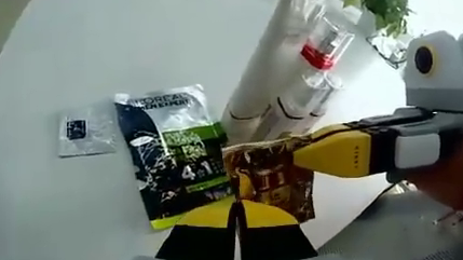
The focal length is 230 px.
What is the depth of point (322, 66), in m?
0.217
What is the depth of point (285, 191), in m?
0.139
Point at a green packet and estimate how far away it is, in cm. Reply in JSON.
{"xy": [174, 153], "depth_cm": 22.6}
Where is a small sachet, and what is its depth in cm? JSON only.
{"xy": [85, 132], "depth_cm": 20.3}
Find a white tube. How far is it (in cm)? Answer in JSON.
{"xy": [274, 56], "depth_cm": 19.6}
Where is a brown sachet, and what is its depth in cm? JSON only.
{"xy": [274, 180], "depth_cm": 13.8}
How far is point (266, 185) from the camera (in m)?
0.137
